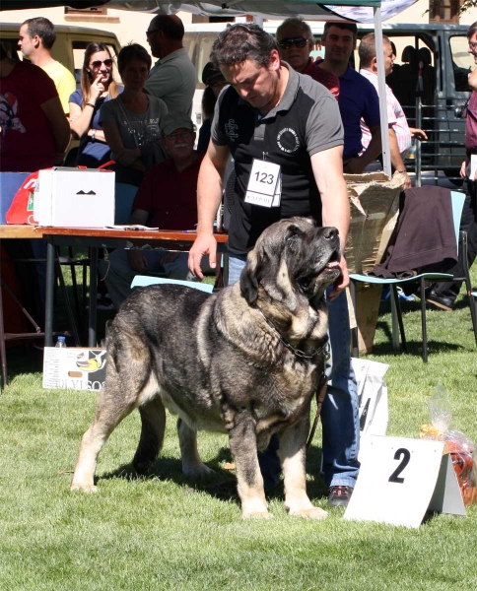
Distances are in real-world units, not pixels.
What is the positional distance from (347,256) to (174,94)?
14.5 feet

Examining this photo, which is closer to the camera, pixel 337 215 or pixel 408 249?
pixel 337 215

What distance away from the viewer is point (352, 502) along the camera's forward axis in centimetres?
797

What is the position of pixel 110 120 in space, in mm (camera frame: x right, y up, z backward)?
(-1203, 1649, -16835)

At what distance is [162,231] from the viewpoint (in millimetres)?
12929

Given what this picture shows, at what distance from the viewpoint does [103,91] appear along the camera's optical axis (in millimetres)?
17945

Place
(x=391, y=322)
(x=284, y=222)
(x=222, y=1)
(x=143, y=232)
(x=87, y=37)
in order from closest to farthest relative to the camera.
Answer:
(x=284, y=222) < (x=143, y=232) < (x=391, y=322) < (x=222, y=1) < (x=87, y=37)

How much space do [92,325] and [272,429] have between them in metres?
5.68

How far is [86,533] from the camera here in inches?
301

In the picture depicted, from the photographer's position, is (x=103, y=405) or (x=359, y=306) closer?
(x=103, y=405)

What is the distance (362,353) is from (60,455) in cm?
525

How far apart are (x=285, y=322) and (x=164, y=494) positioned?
5.00 feet

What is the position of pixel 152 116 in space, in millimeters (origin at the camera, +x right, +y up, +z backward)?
(-829, 1719, -17167)

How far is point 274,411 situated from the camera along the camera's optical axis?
7.96 m

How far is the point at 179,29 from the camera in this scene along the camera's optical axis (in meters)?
17.9

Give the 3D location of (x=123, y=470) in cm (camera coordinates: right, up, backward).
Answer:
(-63, -95, -975)

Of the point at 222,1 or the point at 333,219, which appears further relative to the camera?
the point at 222,1

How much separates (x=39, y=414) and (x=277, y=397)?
429cm

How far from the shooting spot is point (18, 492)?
8.87m

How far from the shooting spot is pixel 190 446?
9614 mm

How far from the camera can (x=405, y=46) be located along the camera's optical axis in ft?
99.6

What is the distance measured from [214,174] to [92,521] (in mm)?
1886

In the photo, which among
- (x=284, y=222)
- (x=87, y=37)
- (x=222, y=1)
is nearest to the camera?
(x=284, y=222)
